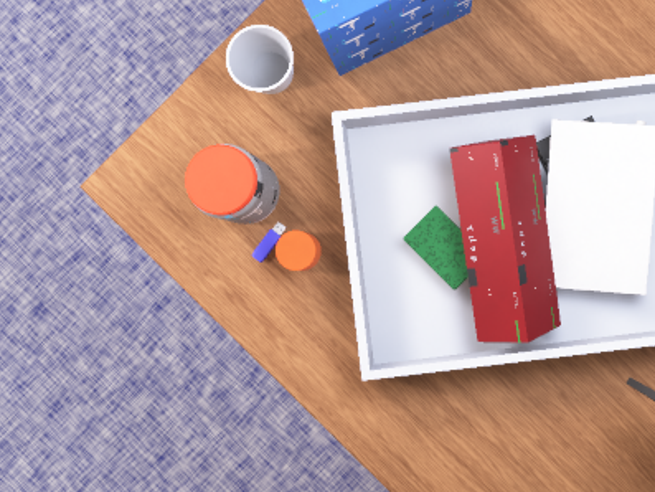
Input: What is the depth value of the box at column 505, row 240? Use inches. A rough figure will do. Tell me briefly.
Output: 41 inches or so.
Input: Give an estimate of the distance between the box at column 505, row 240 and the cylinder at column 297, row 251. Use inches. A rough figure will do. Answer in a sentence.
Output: I'd say 9 inches.
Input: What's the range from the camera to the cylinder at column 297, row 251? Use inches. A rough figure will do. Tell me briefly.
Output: Looks like 44 inches.
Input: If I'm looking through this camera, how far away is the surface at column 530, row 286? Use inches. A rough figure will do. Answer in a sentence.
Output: It's roughly 41 inches from the lens.
